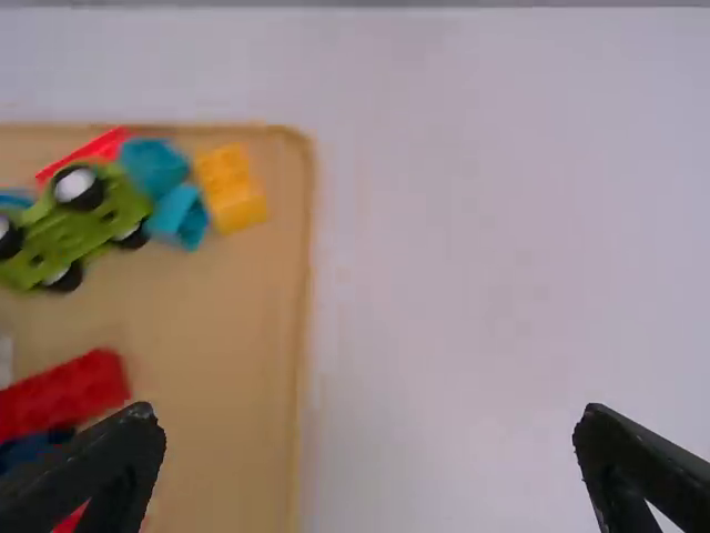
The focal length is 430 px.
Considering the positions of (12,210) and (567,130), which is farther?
(567,130)

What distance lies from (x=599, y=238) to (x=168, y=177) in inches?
11.04

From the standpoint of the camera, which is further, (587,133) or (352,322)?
(587,133)

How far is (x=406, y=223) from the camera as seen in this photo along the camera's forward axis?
0.287 metres

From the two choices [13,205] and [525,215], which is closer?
[13,205]

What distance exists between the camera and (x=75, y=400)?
23.1cm

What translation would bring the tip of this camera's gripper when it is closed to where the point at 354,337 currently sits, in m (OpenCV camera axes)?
(-0.007, 0.005, 0.167)

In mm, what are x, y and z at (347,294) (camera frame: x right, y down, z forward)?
(-10, 15, 271)

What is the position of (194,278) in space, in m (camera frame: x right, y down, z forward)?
(-0.107, 0.005, 0.273)

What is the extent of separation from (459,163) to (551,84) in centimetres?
10.3

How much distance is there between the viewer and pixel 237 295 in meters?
0.268

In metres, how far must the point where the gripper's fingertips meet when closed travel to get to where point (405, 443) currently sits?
0.160

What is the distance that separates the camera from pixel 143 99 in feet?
1.073

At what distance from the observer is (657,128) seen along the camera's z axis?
311 millimetres

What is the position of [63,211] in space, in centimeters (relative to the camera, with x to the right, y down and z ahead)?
(-16.3, -3.2, 23.3)

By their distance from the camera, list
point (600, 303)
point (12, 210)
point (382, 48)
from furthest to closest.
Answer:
point (382, 48)
point (600, 303)
point (12, 210)

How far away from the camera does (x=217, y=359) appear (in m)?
0.255

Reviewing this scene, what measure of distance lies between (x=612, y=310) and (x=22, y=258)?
0.345 metres

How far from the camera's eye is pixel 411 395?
0.819 ft

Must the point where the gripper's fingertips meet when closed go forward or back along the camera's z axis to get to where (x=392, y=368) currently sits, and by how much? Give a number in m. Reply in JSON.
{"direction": "forward", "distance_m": 0.161}

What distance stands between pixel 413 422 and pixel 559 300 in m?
0.117

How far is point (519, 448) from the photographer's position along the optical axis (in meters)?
0.239

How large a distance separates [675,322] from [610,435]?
22.9 cm

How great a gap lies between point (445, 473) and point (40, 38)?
445mm

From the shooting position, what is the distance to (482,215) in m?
0.288

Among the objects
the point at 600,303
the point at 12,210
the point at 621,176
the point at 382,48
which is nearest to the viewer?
the point at 12,210

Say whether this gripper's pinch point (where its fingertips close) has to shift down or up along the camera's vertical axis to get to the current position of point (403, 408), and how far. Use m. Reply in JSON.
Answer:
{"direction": "down", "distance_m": 0.044}
